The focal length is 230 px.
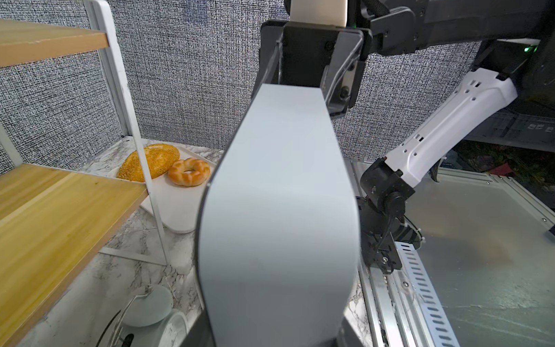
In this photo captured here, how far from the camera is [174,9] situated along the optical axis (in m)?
0.615

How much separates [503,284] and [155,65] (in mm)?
976

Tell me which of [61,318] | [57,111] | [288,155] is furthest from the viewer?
[57,111]

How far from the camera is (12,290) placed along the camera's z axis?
177mm

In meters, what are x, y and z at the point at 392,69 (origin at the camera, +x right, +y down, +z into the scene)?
(0.308, -0.260, 0.645)

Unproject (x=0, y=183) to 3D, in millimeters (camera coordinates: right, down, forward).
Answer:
(-344, 12, 269)

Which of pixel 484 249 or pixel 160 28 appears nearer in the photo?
pixel 484 249

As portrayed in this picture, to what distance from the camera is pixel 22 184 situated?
0.273 meters

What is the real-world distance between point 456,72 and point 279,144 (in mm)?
771

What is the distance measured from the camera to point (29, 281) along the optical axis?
18.5 centimetres

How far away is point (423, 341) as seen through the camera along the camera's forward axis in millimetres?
349

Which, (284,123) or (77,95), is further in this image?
(77,95)

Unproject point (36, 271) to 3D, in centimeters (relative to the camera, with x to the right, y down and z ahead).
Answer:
(-21.8, 8.3, 19.3)

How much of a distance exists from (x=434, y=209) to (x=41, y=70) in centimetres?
100.8

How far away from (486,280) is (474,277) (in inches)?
0.86

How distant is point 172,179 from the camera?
55.2 cm

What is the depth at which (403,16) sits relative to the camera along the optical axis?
0.908ft

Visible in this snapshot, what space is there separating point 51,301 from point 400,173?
491mm

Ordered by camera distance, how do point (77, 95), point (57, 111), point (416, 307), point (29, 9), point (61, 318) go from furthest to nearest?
1. point (77, 95)
2. point (57, 111)
3. point (29, 9)
4. point (416, 307)
5. point (61, 318)

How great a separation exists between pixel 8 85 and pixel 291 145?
2.262 feet

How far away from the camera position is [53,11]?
1.719ft

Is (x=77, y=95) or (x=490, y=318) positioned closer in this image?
(x=490, y=318)

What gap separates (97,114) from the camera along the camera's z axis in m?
0.672
